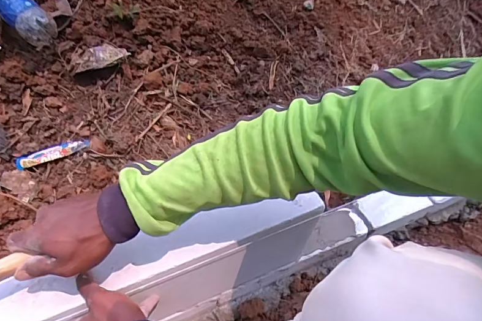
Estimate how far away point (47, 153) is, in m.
0.657
